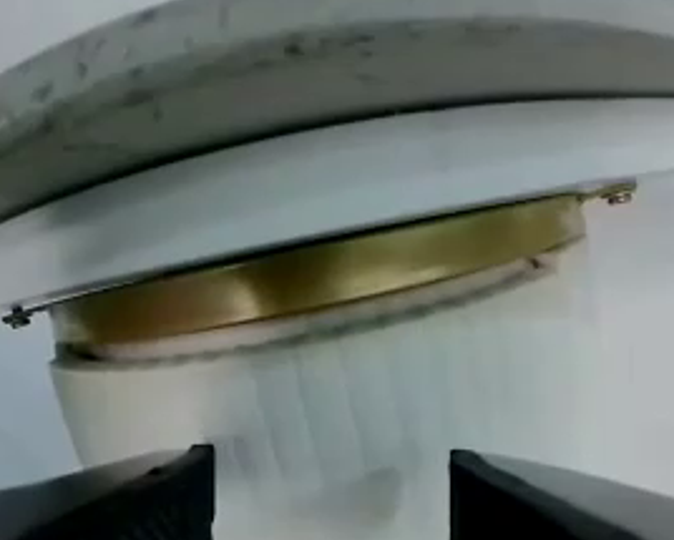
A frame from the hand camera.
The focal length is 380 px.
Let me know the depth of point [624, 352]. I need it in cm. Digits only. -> 57.5
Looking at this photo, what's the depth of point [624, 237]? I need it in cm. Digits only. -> 55.8
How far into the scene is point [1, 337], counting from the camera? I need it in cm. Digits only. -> 84.8
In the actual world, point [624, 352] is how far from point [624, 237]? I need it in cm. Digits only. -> 20.1
